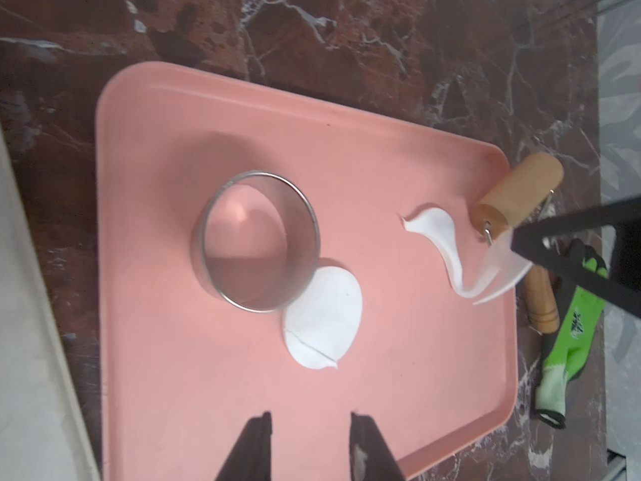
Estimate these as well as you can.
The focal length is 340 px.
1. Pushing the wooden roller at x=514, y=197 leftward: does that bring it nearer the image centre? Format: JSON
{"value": "yes"}
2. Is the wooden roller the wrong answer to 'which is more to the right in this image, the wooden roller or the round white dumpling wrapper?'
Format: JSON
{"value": "no"}
